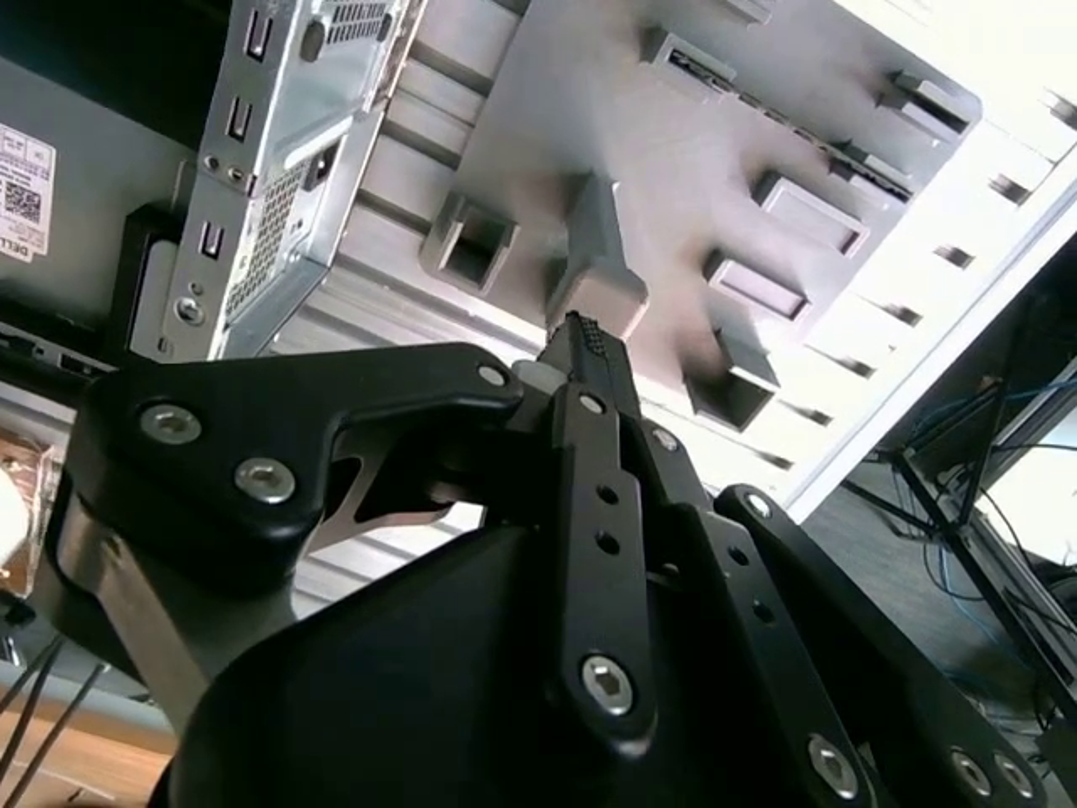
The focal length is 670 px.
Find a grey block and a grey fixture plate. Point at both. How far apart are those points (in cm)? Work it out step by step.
Grey block: at (468, 243), depth ~ 35.1 cm
Grey fixture plate: at (578, 108), depth ~ 32.5 cm
Difference across the image ~ 8.2 cm
Depth difference = 35.1 - 32.5 = 2.6 cm
Total distance = sqrt(difference across the image**2 + depth difference**2) = sqrt(8.2**2 + 2.6**2) = 8.6 cm
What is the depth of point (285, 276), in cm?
33.5
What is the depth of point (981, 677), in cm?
181.4
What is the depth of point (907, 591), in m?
1.63
